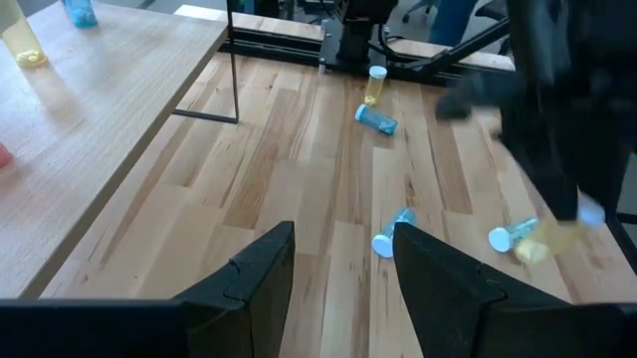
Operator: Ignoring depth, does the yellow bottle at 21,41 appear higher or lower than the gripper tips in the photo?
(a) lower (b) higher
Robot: (b) higher
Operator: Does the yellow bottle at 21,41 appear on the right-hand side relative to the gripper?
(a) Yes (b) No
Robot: (b) No
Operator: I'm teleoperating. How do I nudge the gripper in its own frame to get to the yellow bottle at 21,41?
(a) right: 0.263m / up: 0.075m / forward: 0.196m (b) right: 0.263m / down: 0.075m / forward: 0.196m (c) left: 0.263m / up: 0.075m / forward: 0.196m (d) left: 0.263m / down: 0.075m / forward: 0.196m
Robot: (c) left: 0.263m / up: 0.075m / forward: 0.196m
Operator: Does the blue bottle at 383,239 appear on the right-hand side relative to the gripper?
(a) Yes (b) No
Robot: (a) Yes
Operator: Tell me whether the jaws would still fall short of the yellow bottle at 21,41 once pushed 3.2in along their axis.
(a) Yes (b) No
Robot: (a) Yes
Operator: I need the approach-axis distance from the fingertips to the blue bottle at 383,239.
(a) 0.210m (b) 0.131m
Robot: (a) 0.210m
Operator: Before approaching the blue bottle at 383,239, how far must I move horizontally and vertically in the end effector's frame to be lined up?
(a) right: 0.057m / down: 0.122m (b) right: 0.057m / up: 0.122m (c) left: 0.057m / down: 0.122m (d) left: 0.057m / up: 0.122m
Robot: (a) right: 0.057m / down: 0.122m
